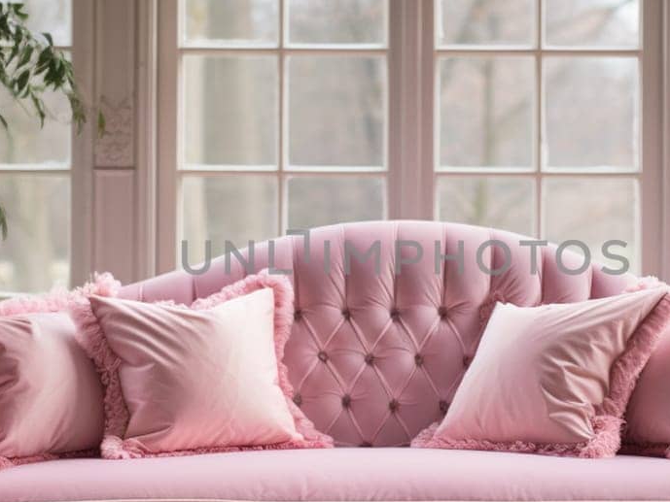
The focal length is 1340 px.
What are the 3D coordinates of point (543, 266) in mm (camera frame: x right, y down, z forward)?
(525, 39, 3369)

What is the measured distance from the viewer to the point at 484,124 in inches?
150

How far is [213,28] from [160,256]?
0.67m

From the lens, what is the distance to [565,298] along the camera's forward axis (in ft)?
10.9

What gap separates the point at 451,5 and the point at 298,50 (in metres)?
0.46

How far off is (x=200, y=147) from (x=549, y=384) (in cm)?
138

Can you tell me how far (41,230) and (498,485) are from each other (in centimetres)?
178

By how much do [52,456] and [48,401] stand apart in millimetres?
124

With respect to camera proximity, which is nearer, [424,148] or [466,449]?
[466,449]

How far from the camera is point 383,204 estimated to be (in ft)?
12.5

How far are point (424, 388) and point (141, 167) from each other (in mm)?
1077

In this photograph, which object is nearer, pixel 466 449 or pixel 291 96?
pixel 466 449

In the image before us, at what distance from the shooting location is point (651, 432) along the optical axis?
9.65 feet

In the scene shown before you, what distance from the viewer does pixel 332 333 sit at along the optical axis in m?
3.29

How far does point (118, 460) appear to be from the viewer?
2844mm

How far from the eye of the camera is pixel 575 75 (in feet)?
12.5

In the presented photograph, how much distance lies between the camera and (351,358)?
327 centimetres

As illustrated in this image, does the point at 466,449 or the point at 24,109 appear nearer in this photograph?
the point at 466,449

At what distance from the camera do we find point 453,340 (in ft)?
10.8

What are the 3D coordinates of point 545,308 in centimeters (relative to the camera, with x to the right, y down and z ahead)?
(49, 13, 314)

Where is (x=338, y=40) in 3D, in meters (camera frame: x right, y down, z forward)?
(0.01, -0.60, 3.83)
